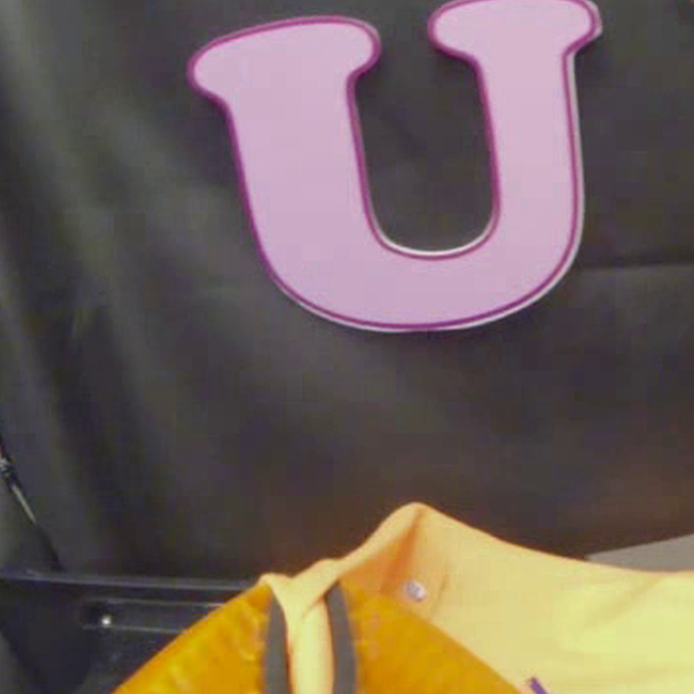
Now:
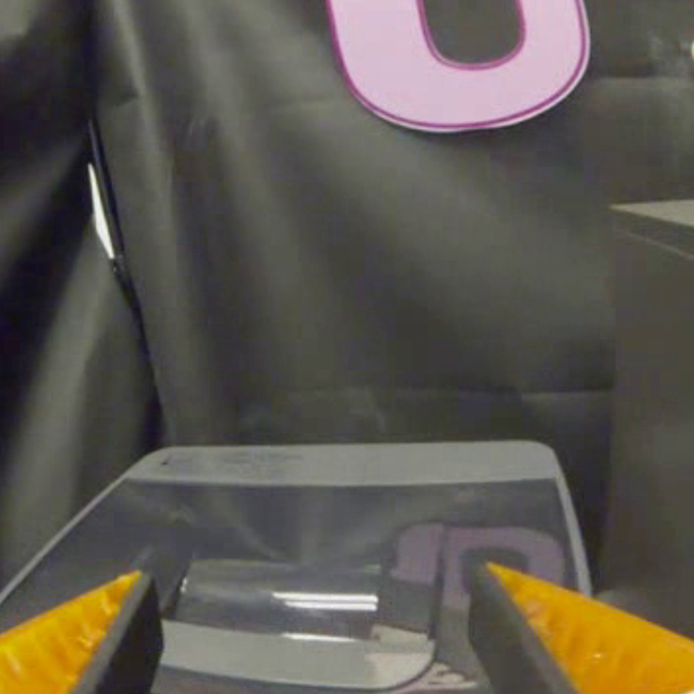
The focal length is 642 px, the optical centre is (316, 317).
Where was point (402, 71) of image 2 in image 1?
[337, 256]
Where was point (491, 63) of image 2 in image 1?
[453, 250]
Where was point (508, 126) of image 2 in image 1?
[470, 327]
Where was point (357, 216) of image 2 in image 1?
[283, 426]
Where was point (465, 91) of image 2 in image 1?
[418, 284]
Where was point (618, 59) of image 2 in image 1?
[611, 244]
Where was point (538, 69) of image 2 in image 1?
[513, 260]
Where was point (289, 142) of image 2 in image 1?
[195, 338]
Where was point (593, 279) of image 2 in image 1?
[550, 488]
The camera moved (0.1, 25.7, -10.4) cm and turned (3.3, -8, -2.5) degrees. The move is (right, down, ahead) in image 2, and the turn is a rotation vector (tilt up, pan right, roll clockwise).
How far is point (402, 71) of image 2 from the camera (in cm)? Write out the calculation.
Same point in image 1: (337, 256)
Lens distortion: too large to triangulate
Estimated depth ≈ 59.3 cm
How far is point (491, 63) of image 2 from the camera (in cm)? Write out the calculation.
Same point in image 1: (453, 250)
Lens distortion: too large to triangulate
Estimated depth ≈ 56.5 cm
